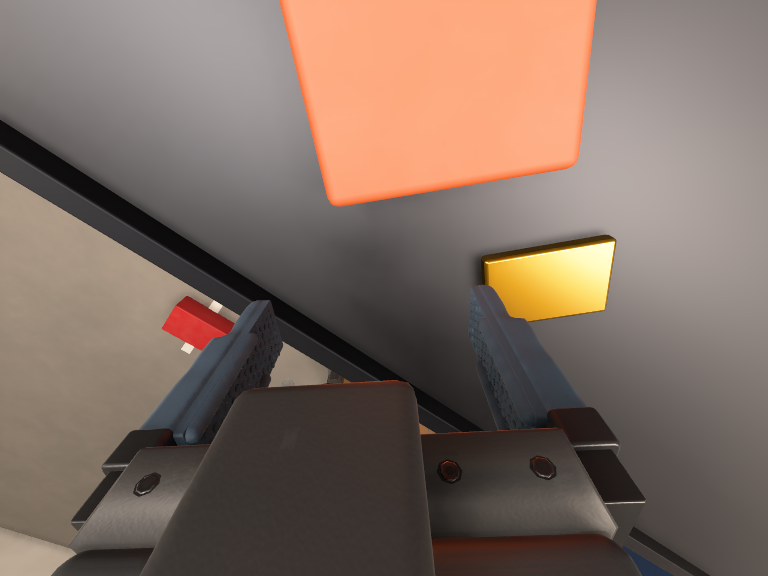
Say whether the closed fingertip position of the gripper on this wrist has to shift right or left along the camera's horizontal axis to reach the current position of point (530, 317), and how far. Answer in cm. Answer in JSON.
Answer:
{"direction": "right", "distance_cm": 11.9}

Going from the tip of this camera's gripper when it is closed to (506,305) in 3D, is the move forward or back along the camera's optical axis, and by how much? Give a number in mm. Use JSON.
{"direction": "forward", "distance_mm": 82}

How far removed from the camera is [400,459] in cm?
4.2

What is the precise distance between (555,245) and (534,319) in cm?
5.9

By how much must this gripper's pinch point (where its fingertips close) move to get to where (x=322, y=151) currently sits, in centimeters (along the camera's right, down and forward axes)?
(-2.4, -8.1, -0.2)

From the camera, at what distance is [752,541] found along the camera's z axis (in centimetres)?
42.1

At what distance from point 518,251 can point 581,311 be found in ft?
0.24

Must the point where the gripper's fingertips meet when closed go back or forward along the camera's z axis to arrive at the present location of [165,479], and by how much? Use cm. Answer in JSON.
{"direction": "back", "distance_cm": 9.2}

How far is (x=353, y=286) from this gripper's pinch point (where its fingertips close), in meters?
0.09

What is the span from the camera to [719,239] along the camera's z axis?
22.6cm

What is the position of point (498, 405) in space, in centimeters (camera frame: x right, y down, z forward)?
(4.1, 4.2, 11.4)

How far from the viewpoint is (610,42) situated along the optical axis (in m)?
0.17

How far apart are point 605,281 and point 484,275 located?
87 millimetres

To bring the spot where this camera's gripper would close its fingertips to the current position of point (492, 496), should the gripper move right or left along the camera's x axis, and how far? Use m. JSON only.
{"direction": "right", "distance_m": 0.025}

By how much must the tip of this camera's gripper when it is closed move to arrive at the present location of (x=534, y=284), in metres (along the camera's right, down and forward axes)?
(0.115, -0.017, 0.073)

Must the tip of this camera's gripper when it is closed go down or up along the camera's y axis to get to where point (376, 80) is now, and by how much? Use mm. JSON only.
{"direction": "up", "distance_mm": 107}

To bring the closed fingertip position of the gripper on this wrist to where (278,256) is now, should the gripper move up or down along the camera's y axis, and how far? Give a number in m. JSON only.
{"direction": "up", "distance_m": 0.038}

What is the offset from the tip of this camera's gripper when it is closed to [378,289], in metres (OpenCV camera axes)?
(0.002, -0.013, 0.090)

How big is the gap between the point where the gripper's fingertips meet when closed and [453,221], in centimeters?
10.4

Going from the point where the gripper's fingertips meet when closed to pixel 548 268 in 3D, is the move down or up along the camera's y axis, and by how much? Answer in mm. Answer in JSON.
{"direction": "up", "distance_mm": 28}
